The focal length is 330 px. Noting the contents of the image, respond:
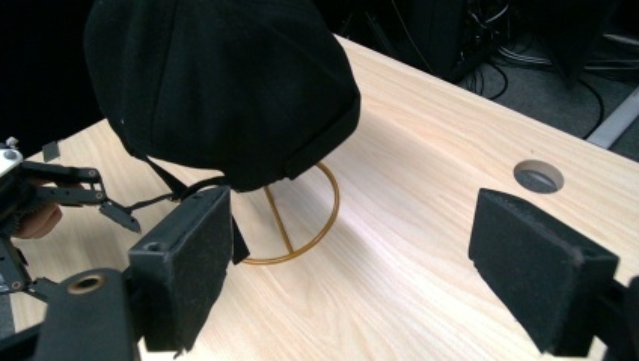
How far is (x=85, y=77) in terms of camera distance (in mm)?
1037

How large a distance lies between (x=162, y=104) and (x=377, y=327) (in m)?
0.246

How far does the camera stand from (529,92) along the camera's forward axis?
54.97 inches

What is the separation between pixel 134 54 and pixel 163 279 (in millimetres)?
168

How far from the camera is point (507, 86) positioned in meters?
1.439

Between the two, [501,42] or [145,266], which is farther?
[501,42]

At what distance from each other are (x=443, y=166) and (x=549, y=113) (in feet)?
4.042

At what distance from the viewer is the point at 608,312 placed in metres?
0.062

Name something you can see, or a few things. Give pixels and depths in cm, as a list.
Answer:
- cap (219, 83): 18.5 cm

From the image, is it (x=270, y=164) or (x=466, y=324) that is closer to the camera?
(x=270, y=164)

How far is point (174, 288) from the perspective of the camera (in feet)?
0.212

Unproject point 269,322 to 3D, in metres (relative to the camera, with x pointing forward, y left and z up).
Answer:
(0.304, 0.046, -0.132)

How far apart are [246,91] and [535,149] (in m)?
0.352

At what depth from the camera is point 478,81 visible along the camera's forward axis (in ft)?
4.867

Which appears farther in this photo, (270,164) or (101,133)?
(101,133)

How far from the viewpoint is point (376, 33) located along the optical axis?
148.3cm

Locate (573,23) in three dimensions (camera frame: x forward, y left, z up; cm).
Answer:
(118.7, -93.3, 58.0)

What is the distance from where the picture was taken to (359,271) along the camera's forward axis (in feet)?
1.054
